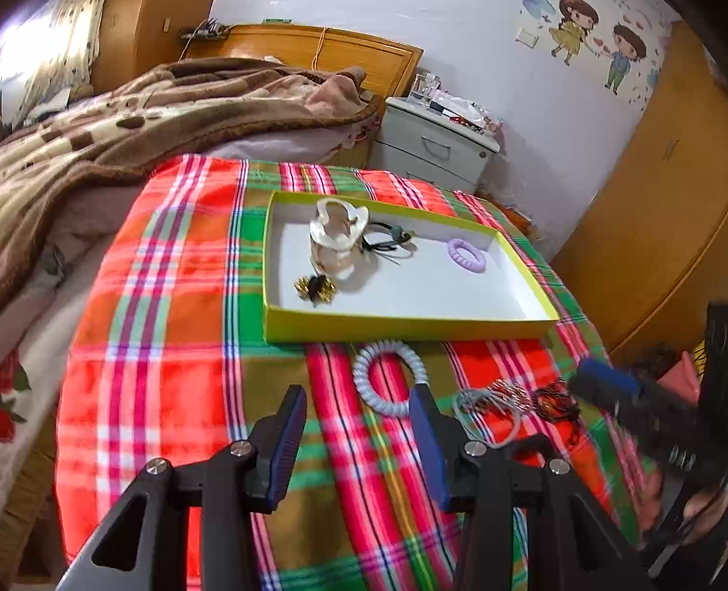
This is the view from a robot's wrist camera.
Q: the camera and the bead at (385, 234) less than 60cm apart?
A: Yep.
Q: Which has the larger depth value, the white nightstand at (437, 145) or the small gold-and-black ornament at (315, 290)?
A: It's the white nightstand.
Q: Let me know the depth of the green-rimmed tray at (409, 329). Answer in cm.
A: About 20cm.
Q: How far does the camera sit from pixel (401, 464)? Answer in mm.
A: Approximately 153mm.
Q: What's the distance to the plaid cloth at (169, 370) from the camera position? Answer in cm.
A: Roughly 14cm.
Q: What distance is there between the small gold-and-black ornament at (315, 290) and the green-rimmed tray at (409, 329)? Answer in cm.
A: 7cm
